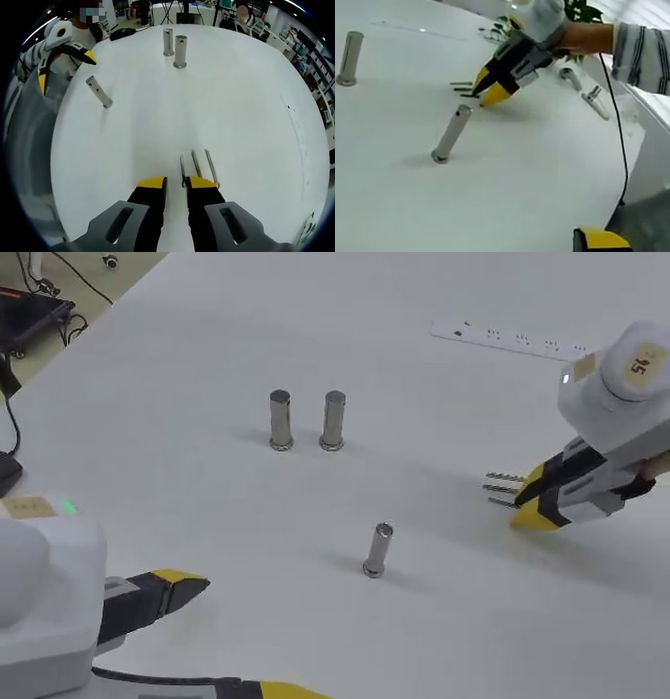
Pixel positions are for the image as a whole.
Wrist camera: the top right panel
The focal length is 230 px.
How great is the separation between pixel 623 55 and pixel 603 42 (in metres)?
0.035

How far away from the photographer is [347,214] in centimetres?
12.6

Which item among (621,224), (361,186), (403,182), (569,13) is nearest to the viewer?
(361,186)

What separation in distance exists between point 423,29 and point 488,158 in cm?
42.9

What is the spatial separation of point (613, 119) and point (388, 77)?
100.0 centimetres

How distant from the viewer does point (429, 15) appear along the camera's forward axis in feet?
2.313

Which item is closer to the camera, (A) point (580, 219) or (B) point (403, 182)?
(B) point (403, 182)

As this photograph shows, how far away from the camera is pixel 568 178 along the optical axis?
340mm

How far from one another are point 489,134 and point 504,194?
0.099 meters

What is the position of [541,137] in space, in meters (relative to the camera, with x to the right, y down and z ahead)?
(0.068, 0.019, 0.394)

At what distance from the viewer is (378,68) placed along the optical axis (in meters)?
0.289

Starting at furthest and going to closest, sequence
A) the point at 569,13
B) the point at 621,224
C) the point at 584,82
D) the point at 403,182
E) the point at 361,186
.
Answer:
1. the point at 584,82
2. the point at 569,13
3. the point at 621,224
4. the point at 403,182
5. the point at 361,186

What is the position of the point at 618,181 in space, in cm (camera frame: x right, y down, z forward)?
(26.9, 11.8, 46.1)

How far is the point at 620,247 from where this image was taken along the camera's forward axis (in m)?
0.088

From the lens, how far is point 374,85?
0.254 metres

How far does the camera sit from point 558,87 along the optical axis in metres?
0.790

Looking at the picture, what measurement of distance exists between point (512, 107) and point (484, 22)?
0.859 metres

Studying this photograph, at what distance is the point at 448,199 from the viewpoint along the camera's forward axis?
0.628 ft

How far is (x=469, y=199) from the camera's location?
206 mm

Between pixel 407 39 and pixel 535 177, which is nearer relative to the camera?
pixel 535 177

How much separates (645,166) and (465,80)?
239.3 cm

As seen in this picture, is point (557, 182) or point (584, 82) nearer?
point (557, 182)

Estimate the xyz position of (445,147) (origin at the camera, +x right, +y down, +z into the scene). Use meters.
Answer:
(-0.054, 0.021, 0.214)
